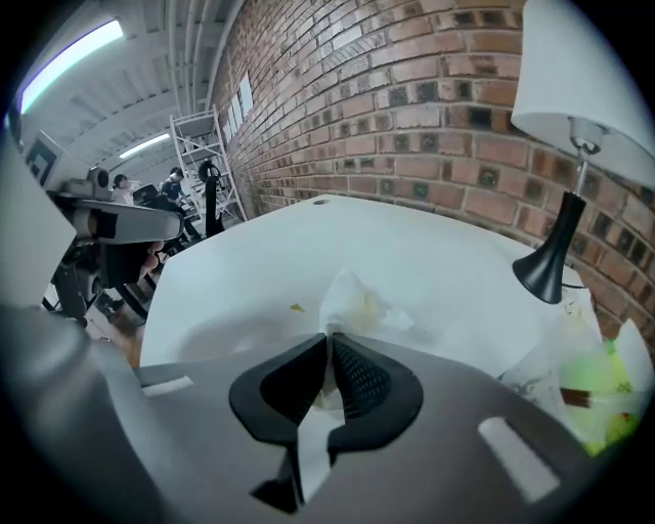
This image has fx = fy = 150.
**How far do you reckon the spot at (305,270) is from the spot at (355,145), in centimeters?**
About 43.1 cm, straight-line.

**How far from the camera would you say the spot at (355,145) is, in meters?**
I'd estimate 0.412 m.

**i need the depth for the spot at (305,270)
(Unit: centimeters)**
Its depth is about 21.7 cm.

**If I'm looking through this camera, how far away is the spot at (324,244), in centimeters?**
I'd say 27.2 cm.

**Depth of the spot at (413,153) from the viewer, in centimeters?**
30.6 cm or so.

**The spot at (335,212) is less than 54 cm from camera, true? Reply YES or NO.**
YES

